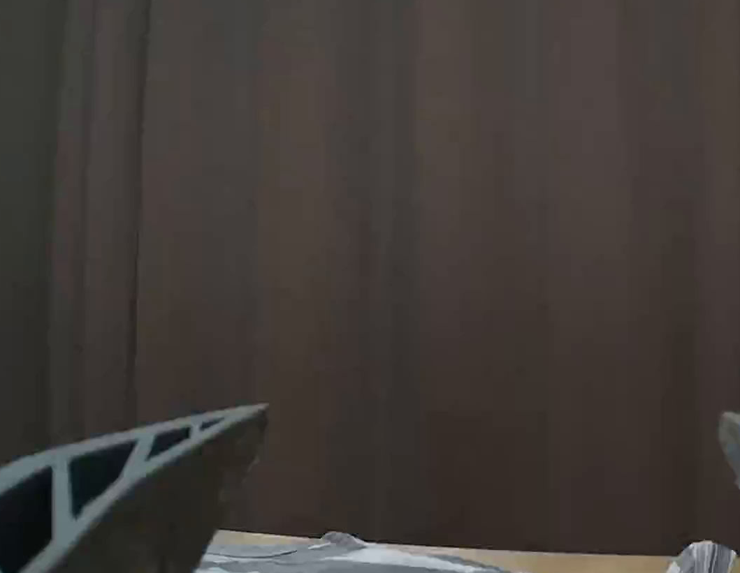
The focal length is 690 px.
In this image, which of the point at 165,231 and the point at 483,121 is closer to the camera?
the point at 483,121

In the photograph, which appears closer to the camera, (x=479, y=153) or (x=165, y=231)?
(x=479, y=153)

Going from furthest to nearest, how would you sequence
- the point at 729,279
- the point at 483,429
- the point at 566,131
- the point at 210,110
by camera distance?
the point at 210,110, the point at 483,429, the point at 566,131, the point at 729,279

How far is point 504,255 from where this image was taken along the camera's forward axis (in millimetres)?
1081

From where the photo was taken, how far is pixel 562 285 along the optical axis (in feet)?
3.460

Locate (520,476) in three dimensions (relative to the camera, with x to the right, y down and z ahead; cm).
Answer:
(23.7, 31.3, 109.6)

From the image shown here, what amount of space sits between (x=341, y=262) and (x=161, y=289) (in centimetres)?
32.0

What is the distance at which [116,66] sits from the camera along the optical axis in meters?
1.210

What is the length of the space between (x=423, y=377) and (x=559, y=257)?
29.7 cm

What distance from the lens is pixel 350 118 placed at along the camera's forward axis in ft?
3.714

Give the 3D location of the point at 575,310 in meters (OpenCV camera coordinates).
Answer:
(0.319, 0.044, 1.051)

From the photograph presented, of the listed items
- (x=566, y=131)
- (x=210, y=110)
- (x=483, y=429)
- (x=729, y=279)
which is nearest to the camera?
(x=729, y=279)

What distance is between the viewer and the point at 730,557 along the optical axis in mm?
399

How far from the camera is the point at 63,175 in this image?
1236 mm

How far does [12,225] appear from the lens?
1.282 meters

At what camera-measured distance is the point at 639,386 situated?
102.7 cm

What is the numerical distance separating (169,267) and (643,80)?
0.848 m

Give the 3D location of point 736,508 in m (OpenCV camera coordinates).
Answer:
(0.562, 0.359, 0.988)

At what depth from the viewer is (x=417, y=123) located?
1.108 metres

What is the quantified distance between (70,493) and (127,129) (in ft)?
4.053

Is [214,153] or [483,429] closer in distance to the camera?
[483,429]

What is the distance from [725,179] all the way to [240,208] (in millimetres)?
792

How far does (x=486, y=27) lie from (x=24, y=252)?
0.913 meters
